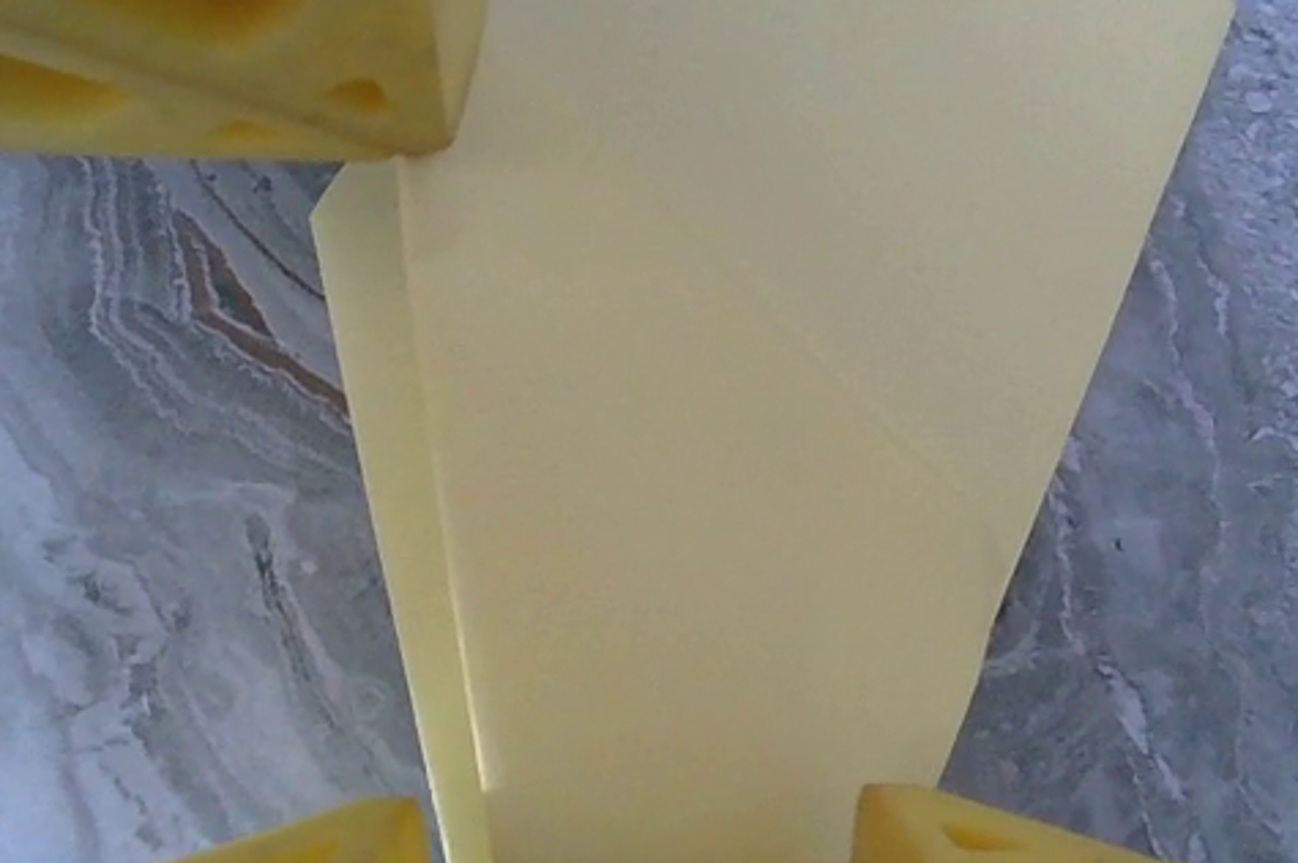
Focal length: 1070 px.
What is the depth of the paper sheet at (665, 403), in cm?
13.4
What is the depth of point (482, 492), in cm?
10.4
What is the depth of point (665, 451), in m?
0.11
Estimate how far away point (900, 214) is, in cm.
13.2
